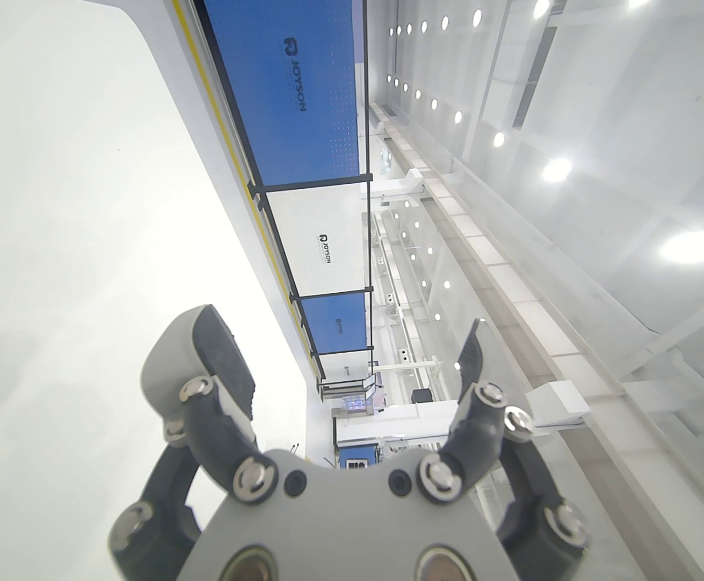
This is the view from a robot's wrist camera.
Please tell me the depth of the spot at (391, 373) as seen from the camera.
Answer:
Looks like 5.171 m.
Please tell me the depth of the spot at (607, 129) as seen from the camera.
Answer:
Looks like 2.236 m.
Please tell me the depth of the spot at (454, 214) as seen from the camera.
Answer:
Looks like 4.555 m.
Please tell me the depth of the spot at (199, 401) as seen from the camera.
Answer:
Looks like 0.074 m.
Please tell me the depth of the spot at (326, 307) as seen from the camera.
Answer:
Looks like 2.971 m.
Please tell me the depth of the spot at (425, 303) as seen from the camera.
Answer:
Looks like 5.771 m.
